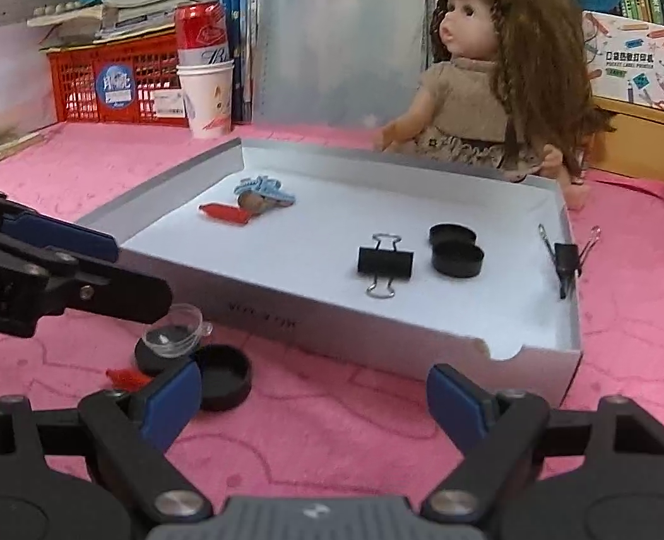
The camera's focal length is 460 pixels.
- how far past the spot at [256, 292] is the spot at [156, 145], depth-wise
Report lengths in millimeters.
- The gap is 343mm.
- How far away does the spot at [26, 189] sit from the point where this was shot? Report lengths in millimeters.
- Roughly 445mm from the viewpoint.
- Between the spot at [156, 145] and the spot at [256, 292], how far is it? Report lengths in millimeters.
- About 428mm.
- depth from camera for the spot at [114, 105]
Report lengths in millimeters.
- 700mm or so.
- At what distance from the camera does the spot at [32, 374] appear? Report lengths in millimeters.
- Somewhere near 206mm.
